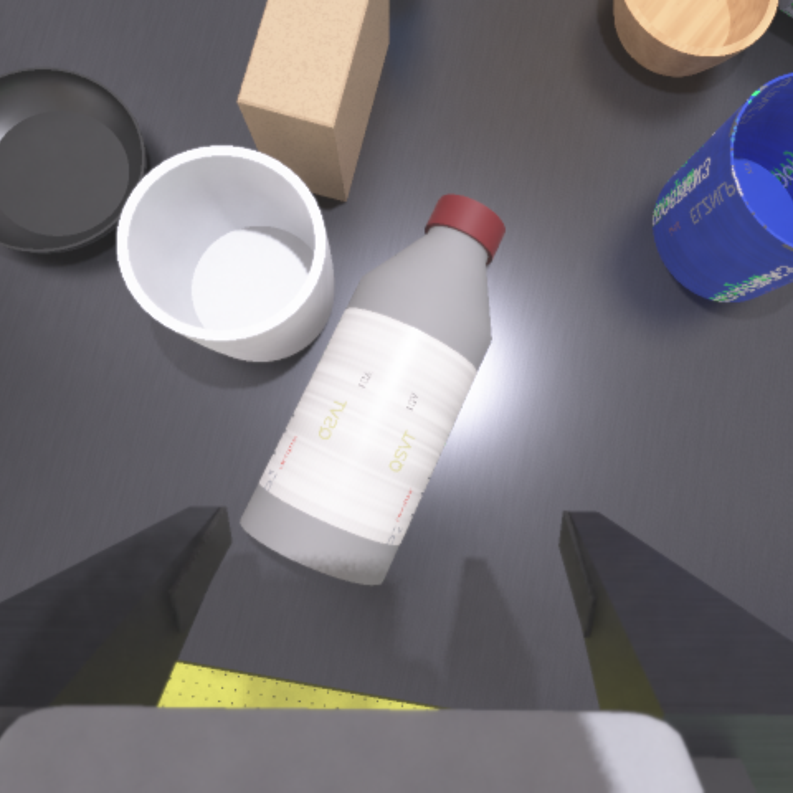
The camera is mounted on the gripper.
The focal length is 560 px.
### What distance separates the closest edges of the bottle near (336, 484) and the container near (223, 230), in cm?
0.8

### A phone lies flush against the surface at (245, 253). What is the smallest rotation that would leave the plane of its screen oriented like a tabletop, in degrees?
0

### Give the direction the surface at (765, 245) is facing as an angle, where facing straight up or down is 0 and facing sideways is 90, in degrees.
90

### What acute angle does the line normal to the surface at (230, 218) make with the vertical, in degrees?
86

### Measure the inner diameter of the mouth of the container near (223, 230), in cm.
6.1

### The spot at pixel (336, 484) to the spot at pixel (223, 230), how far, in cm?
12.9

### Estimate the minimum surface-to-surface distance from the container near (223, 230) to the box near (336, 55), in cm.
1.5

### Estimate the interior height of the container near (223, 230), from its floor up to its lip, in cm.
5.4

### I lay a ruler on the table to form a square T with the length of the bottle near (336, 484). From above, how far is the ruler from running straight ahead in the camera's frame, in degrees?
65

